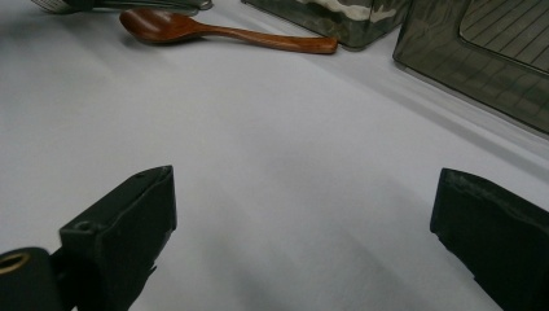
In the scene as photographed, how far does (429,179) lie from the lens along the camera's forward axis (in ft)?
0.457

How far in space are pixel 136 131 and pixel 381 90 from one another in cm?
15.8

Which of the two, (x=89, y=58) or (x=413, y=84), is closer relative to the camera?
(x=413, y=84)

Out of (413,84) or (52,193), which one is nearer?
(52,193)

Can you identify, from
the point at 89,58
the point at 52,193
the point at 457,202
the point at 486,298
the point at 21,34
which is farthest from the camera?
the point at 21,34

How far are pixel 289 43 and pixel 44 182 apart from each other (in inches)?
7.10

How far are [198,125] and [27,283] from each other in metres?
0.132

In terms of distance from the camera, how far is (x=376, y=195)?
13.5 centimetres

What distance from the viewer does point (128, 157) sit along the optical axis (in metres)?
0.160

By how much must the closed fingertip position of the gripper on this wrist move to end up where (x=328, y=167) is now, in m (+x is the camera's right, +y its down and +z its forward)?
(0.019, 0.000, 0.035)

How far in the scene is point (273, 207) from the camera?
0.441ft

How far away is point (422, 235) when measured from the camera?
122mm

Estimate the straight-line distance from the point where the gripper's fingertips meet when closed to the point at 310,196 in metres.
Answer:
0.029

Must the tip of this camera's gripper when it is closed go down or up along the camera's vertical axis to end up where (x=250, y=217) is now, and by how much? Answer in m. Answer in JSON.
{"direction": "down", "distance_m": 0.022}

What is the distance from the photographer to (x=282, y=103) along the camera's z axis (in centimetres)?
18.1

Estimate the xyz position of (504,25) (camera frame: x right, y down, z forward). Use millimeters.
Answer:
(182, -103, 222)

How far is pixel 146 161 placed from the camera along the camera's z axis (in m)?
0.158

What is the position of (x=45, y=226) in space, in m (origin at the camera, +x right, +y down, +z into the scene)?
(-0.111, 0.034, 0.136)

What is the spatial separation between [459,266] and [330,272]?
52 millimetres

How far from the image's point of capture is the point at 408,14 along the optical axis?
0.560ft

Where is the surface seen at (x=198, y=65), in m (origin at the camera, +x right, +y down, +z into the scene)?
(-0.058, -0.068, 0.214)

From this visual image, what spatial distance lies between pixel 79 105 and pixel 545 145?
11.14 inches

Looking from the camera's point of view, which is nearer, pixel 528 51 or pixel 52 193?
pixel 52 193

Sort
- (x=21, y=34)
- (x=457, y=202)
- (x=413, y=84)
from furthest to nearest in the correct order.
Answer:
(x=21, y=34) > (x=413, y=84) > (x=457, y=202)

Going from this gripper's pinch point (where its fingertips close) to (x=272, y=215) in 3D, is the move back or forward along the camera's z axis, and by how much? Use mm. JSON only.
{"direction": "forward", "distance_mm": 19}

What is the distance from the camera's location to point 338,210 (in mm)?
132
